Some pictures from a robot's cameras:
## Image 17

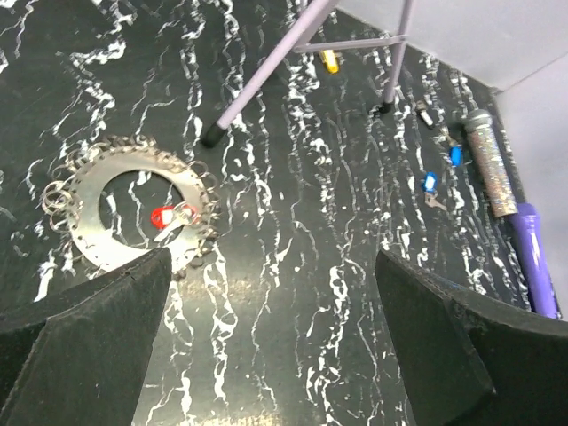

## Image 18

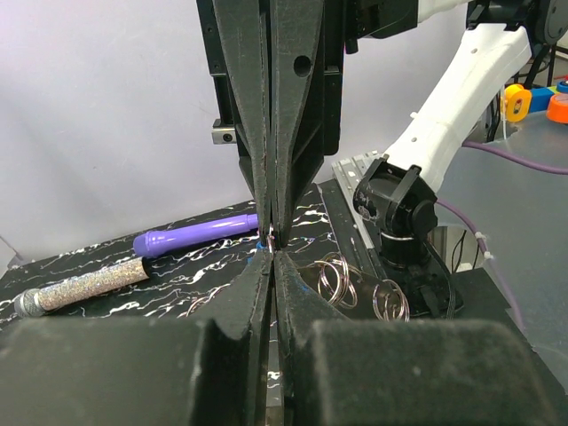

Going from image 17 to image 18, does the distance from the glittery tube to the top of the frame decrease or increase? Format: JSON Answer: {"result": "increase"}
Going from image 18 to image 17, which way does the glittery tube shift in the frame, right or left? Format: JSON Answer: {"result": "right"}
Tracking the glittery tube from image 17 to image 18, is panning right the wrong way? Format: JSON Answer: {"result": "yes"}
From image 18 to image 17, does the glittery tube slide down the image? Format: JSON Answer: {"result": "no"}
